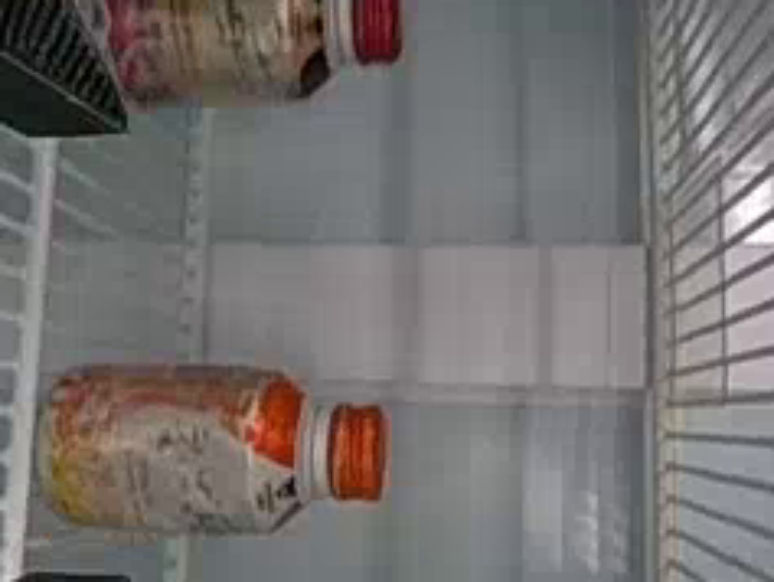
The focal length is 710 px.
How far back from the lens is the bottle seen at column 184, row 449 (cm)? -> about 25.4 cm
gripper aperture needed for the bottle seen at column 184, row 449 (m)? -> about 0.061 m
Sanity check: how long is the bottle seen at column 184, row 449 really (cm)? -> about 12.9 cm
